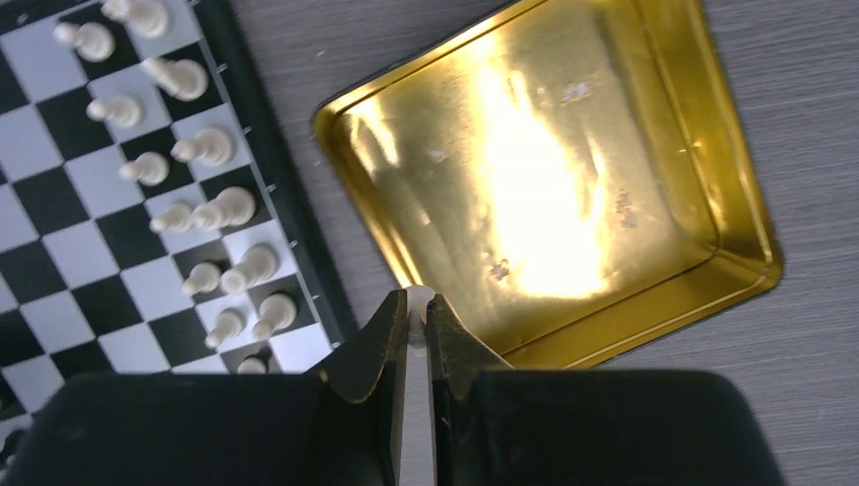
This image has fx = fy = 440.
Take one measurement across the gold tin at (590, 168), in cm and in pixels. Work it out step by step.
Actual size ≈ 16.7 cm
Endpoints: (383, 257), (734, 107)
Size in pixels = √((734 − 383)² + (257 − 107)²) = 382 px
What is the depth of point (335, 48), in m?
0.230
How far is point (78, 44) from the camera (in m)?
0.212
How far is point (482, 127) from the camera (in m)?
0.235
